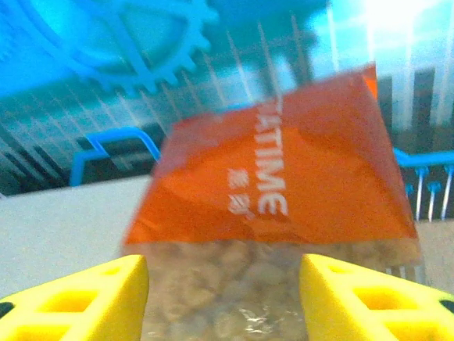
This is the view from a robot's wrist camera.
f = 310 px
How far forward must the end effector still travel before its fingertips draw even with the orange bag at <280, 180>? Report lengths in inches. Estimated 3.1 inches.
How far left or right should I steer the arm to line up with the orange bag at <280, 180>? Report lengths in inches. Around 1.3 inches right.
